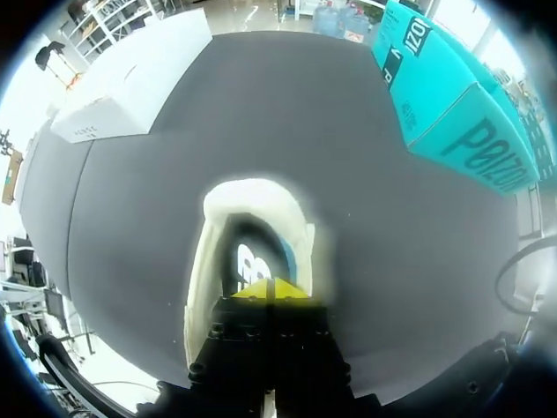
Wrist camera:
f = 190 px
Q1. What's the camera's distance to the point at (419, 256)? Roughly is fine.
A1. I'd estimate 0.18 metres.

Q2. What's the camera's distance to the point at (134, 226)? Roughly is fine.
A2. I'd estimate 0.19 metres.

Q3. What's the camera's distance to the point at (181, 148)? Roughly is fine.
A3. I'd estimate 0.21 metres.

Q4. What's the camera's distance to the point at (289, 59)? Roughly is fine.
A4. I'd estimate 0.25 metres.

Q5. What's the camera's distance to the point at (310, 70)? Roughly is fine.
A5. I'd estimate 0.24 metres.

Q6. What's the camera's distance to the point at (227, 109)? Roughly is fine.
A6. I'd estimate 0.22 metres.

